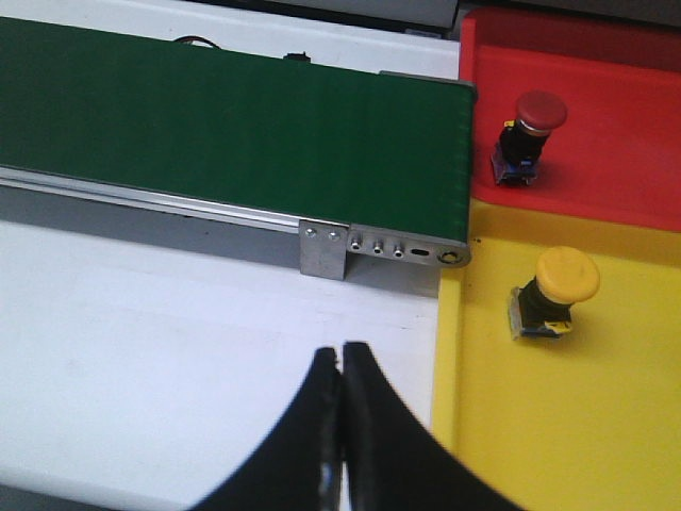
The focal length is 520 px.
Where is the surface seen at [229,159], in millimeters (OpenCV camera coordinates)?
(-75, -59, 367)

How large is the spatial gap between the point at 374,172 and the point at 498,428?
0.19m

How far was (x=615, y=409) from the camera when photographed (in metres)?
0.35

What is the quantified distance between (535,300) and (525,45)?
0.33m

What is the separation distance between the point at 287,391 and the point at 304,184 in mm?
139

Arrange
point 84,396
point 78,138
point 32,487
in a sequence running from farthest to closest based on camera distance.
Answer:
point 78,138 → point 84,396 → point 32,487

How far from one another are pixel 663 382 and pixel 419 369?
166 millimetres

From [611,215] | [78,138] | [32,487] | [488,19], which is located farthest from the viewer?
[488,19]

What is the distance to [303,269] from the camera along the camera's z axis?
0.39 m

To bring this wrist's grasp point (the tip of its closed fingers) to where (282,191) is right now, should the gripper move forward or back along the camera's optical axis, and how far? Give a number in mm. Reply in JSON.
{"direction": "forward", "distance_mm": 237}

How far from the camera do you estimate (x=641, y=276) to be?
1.335 ft

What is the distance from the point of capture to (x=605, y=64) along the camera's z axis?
0.54m

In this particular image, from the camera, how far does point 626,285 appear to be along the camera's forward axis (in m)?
0.40

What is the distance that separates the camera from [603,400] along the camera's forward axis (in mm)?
353

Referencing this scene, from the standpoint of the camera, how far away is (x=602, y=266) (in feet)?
1.34

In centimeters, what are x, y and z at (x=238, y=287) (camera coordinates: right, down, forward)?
(-7.3, 3.3, 39.2)

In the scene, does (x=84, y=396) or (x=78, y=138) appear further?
(x=78, y=138)

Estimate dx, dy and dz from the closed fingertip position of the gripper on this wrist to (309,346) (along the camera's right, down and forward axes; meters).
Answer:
(-0.023, 0.041, 0.253)

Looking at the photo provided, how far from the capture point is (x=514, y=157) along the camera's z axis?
1.392ft

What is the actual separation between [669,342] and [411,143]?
0.765ft

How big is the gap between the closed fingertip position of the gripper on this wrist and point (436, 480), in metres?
0.05

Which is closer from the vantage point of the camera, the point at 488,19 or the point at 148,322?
the point at 148,322

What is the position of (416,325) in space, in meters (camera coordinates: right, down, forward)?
(0.058, 0.060, 0.380)

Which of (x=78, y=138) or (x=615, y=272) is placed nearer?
(x=78, y=138)

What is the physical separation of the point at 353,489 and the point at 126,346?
0.32 meters

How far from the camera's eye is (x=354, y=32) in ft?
1.84

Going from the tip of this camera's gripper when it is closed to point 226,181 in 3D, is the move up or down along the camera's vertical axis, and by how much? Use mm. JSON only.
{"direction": "up", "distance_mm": 74}
